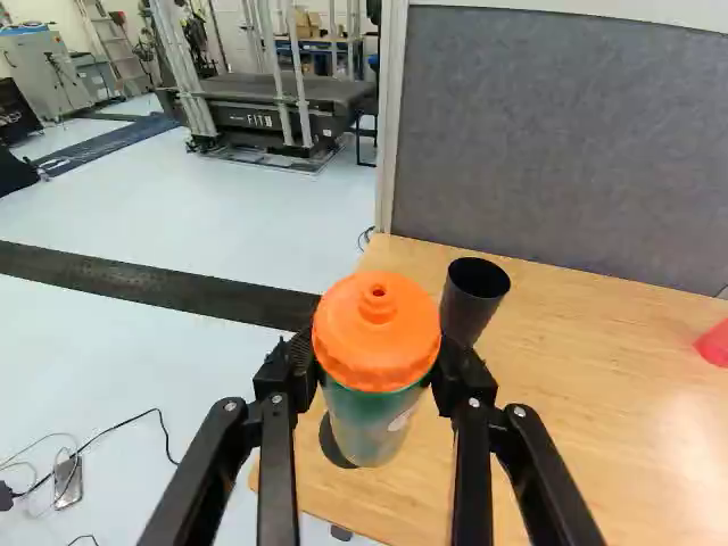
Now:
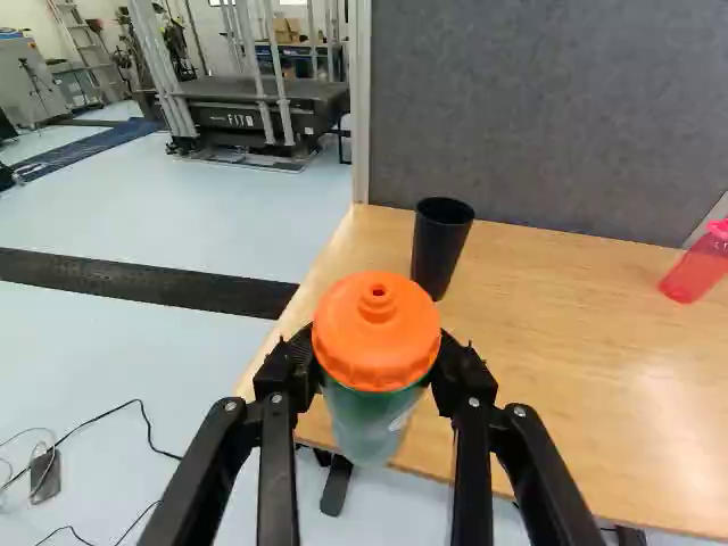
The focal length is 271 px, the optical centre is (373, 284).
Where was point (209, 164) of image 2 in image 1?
[227, 163]
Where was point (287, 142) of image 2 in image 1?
[305, 144]
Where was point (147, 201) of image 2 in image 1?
[167, 201]
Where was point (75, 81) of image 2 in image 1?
[98, 74]
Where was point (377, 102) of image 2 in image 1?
[405, 137]
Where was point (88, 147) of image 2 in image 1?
[110, 142]
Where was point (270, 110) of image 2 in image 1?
[289, 111]
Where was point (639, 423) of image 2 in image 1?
[668, 511]
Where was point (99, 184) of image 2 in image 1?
[121, 182]
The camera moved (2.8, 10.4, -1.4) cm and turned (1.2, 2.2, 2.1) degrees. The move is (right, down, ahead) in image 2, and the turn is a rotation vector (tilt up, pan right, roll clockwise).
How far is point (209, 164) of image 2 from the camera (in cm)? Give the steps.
Same point in image 1: (227, 163)
Lens distortion: small
With the camera's turn undone = (227, 163) rotated by (-1.2, -2.2, -2.1) degrees = (210, 173)
Disparity in y = 173 - 164 = 9 px, too small to triangulate
Depth by eye ~ 283.6 cm
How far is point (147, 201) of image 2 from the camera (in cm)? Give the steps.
Same point in image 1: (167, 201)
Lens distortion: small
With the camera's turn undone = (167, 201) rotated by (-1.2, -2.2, -2.1) degrees = (148, 213)
Disparity in y = 213 - 201 = 12 px
Pixels from centre = 213 - 284 = -71 px
Depth = (focal length * move down - pixels from centre * move ahead) / disparity = (271 * 10.4 - (-71) * (-1.4)) / 12 = (2818.4 - 99.4) / 12 = 2719 / 12 = 226.6 cm
